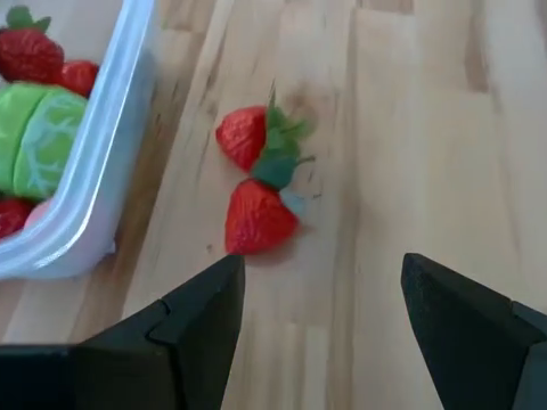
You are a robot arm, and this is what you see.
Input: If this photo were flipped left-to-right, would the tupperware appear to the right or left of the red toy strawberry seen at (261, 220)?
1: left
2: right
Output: 2: right
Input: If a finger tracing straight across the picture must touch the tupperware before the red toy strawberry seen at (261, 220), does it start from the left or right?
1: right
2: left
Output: 2: left
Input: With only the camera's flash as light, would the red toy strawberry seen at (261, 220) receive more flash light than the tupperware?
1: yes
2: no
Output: 2: no
